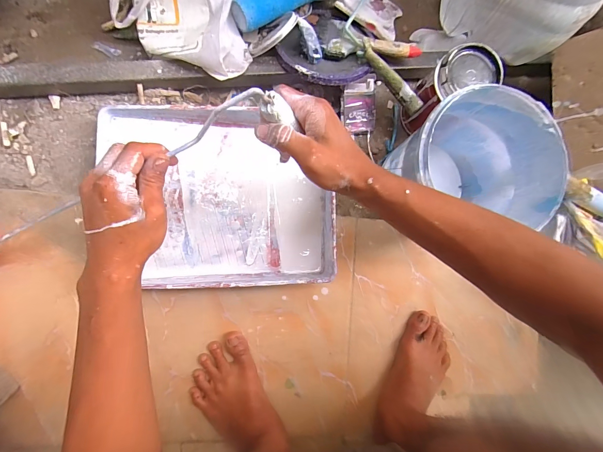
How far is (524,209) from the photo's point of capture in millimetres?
456

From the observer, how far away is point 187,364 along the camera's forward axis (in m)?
0.516

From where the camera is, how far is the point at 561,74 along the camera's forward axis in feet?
1.807

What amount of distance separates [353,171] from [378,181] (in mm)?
27

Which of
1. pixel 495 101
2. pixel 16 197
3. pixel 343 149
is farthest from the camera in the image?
pixel 16 197

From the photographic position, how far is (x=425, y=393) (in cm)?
51.8

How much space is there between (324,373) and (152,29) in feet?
2.138

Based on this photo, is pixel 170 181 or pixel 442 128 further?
pixel 442 128

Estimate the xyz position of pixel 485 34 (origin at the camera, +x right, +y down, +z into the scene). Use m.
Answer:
(0.308, -0.321, 0.507)

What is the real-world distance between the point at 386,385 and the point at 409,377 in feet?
0.153

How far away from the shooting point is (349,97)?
55.2cm

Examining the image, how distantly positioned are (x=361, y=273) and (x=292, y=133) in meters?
0.353

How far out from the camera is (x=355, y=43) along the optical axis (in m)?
0.511

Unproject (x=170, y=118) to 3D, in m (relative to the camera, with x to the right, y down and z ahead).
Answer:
(-0.213, -0.174, 0.490)

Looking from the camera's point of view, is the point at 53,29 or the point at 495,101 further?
the point at 53,29

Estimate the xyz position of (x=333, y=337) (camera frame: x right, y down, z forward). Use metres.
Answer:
(0.058, 0.203, 0.550)

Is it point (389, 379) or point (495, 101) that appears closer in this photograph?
point (495, 101)

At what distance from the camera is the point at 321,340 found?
546 millimetres

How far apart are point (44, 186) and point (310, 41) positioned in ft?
1.575

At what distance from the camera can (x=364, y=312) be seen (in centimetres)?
56.0

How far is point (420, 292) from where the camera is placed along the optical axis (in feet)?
1.901

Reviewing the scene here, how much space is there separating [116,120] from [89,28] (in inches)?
7.63

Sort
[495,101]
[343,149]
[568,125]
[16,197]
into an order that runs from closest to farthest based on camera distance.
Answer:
[343,149] < [495,101] < [16,197] < [568,125]
